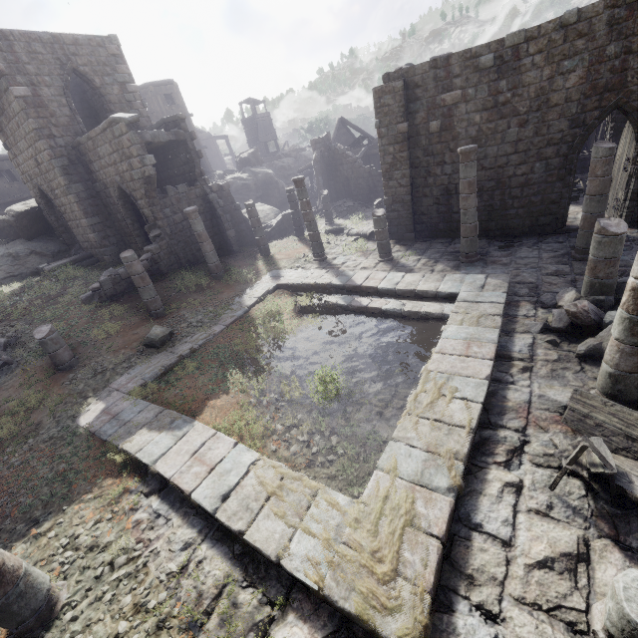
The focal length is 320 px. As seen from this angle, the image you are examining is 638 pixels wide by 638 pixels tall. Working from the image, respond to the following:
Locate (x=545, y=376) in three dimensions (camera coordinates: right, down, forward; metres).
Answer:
(4.63, 1.17, 6.52)

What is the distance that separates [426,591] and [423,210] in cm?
1442

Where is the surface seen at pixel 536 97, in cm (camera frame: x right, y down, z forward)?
(755, -769, 1106)

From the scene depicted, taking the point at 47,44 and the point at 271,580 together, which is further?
the point at 47,44

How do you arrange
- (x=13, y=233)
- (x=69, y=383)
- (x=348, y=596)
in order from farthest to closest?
(x=13, y=233) > (x=69, y=383) > (x=348, y=596)

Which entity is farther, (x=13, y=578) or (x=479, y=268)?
(x=479, y=268)

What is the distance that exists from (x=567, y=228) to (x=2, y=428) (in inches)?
777

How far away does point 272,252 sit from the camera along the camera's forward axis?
17984 millimetres

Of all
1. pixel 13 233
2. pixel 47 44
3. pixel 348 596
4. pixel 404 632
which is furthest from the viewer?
pixel 13 233

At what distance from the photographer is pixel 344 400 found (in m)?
7.62

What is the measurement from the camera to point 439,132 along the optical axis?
12930mm

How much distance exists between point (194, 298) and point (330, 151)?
1829 centimetres

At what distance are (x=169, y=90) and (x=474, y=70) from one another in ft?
97.3

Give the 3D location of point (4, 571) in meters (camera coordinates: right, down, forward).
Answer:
(-4.17, 3.35, 4.23)

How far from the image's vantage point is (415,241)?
15.5 meters

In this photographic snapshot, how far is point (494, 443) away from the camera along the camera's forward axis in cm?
555

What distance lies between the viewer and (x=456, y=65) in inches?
459

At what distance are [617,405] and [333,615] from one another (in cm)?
514

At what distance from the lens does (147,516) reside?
5.78m

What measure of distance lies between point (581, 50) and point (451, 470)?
13.4 meters

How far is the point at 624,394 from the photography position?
16.8 ft

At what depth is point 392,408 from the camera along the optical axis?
7.10 m
